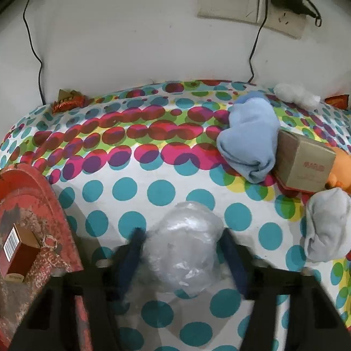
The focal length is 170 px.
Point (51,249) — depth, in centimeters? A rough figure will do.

12 cm.

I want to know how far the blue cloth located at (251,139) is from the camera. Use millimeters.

120 mm.

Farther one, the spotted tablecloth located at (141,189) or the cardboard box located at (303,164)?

The spotted tablecloth.

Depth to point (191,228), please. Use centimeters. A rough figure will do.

10 cm.

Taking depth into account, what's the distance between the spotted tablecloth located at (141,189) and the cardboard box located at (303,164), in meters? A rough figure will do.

0.14 m.

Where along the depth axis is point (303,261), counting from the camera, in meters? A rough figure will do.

0.10 m.

